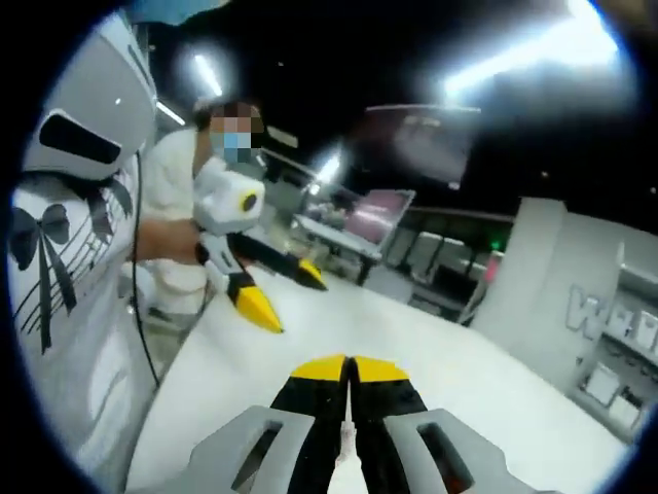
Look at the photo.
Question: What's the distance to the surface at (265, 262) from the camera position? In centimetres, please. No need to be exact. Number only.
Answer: 25

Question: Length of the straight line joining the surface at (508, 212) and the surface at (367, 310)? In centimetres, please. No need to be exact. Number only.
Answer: 399

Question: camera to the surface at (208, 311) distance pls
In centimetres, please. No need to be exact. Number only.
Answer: 21

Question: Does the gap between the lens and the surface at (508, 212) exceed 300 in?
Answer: no

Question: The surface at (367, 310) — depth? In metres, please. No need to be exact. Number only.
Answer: 0.54

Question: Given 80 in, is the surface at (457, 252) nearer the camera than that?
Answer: no

